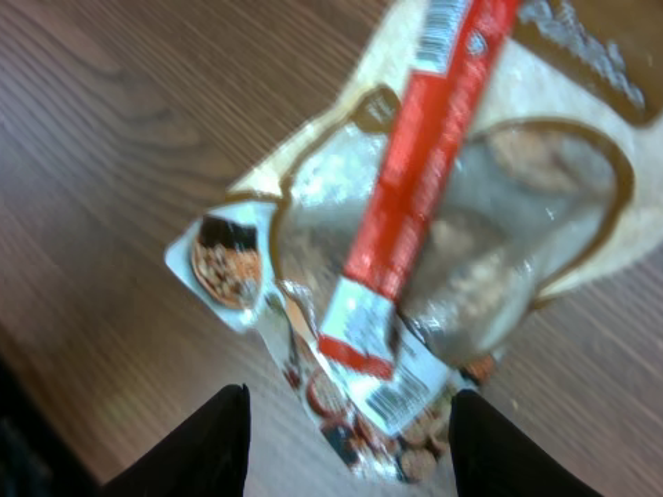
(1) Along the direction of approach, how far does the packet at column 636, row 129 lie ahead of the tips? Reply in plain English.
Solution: The approach-axis offset between the TCP and the packet at column 636, row 129 is 7.9 cm.
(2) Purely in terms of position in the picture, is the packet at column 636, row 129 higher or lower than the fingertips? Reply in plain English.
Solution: The packet at column 636, row 129 is higher in the picture.
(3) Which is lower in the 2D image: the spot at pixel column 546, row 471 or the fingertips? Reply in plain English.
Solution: In the 2D image, the spot at pixel column 546, row 471 appears lower than the fingertips.
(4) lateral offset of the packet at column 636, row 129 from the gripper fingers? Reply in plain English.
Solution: The off-center distance of the packet at column 636, row 129 from the gripper centerline is 9.3 cm right.
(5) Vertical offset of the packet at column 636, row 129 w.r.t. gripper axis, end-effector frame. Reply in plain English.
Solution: In the tool frame, the packet at column 636, row 129's up/down displacement from the approach line is 4.5 cm up.
